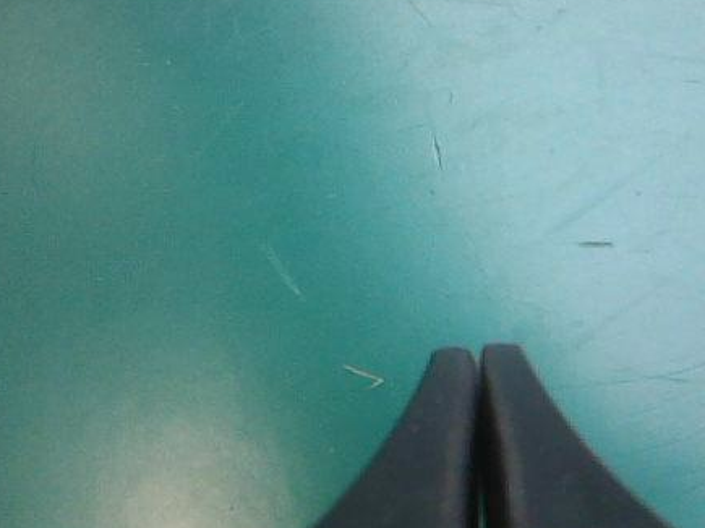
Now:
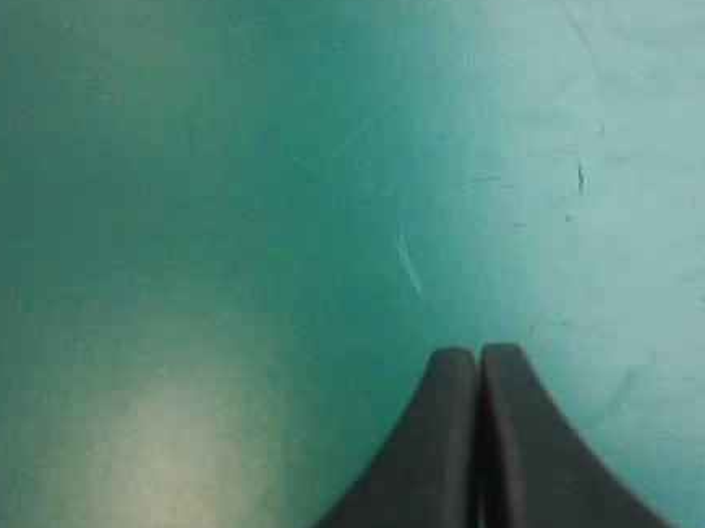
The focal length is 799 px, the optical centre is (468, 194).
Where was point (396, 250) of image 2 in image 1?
[266, 257]
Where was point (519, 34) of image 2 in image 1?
[352, 18]
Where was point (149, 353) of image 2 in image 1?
[33, 412]
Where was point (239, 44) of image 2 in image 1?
[67, 80]
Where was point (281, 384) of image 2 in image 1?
[173, 415]
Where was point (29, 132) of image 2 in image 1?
out of view
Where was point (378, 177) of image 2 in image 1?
[235, 188]
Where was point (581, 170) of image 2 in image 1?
[436, 142]
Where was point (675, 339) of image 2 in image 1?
[555, 289]
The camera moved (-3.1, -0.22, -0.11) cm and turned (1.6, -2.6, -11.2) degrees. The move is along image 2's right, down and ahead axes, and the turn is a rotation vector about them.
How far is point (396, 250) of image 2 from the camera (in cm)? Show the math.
Match in image 1: (266, 257)
Lens distortion: small
Corrected for the turn = (266, 257) rotated by (-1.6, 2.6, 11.2) degrees = (293, 242)
Shift in x = 293 - 396 = -103 px
Pixels from centre = 293 - 468 = -175 px
Depth = (focal length * move right - pixels from centre * move ahead) / shift = (799 * (-3.1) - (-175) * (-0.11)) / (-103) = (-2476.9 - 19.25) / (-103) = -2496.15 / (-103) = 24.2 cm
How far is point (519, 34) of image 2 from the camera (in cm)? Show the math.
Match in image 1: (352, 18)
Lens distortion: small
Corrected for the turn = (352, 18) rotated by (-1.6, 2.6, 11.2) degrees = (423, 26)
Shift in x = 423 - 519 = -96 px
Pixels from centre = 423 - 468 = -45 px
Depth = (focal length * move right - pixels from centre * move ahead) / shift = (799 * (-3.1) - (-45) * (-0.11)) / (-96) = (-2476.9 - 4.95) / (-96) = -2481.85 / (-96) = 25.9 cm
